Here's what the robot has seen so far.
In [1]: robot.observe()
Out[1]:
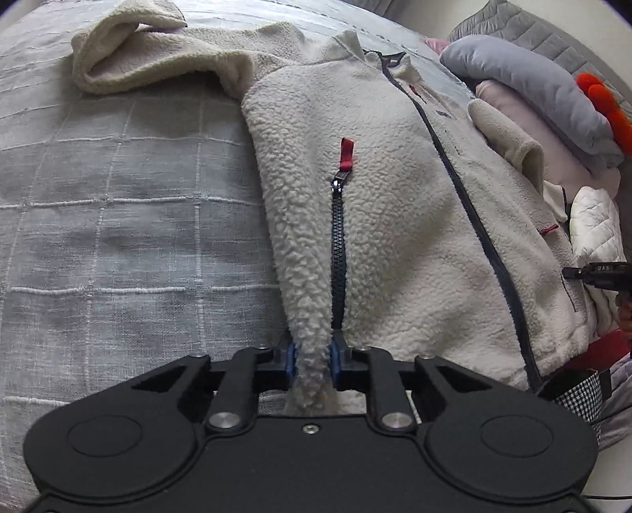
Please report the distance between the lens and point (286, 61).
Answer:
0.304 m.
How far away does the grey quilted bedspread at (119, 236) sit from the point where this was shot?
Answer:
0.148 m.
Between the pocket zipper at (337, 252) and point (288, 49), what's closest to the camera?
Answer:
The pocket zipper at (337, 252).
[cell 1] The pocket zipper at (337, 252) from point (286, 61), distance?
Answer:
0.286 m.
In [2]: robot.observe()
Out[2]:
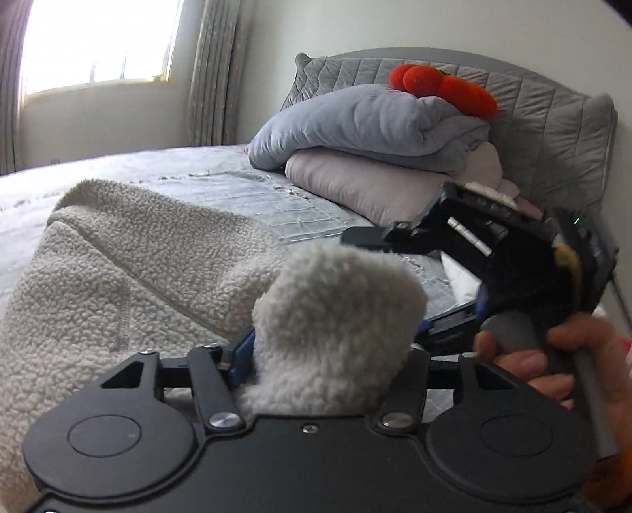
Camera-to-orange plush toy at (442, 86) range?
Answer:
0.653 m.
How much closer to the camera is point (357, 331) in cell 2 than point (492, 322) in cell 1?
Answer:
0.120 m.
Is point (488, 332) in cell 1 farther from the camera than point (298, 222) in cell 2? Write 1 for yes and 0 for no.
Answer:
0
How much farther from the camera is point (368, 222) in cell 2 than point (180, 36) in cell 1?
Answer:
0.449 m.
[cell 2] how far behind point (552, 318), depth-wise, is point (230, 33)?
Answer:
1.675 m.
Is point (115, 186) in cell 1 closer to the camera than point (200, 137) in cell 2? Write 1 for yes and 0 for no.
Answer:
1
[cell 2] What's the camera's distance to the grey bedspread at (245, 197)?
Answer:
0.745 m.
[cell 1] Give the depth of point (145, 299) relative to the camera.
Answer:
0.139 m.
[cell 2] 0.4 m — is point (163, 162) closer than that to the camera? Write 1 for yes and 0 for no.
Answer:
0
